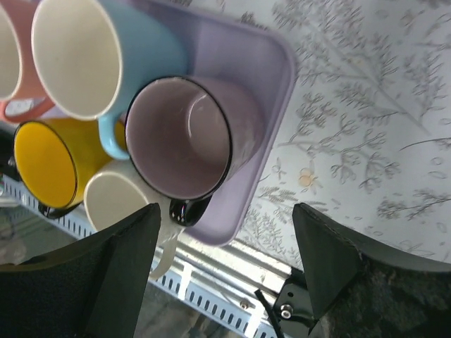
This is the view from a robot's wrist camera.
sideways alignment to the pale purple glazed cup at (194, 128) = left: 1.3 in
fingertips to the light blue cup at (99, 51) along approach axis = 5.7 in
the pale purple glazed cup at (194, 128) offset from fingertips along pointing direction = 5.0 in
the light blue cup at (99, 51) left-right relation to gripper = left
